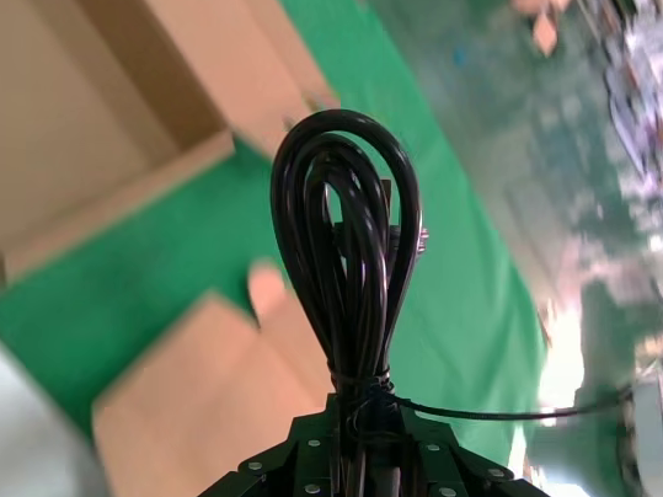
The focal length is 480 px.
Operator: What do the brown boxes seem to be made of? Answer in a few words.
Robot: Brown cardboard.
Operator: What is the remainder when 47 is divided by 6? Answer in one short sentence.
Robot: The remainder is 5.
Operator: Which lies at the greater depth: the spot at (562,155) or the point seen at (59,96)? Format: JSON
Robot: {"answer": "spot at (562,155)"}
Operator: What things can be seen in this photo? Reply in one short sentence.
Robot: A bundled black cable held by a black gripper, brown cardboard boxes on a green surface, and a blurry, cluttered floor area are in view.
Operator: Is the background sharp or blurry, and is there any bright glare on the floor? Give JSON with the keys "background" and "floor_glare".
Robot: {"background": "blurry", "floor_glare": true}
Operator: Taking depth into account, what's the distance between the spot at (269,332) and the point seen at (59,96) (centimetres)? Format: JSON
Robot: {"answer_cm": 22.1}
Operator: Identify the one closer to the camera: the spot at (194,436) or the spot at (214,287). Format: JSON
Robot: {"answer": "spot at (194,436)"}
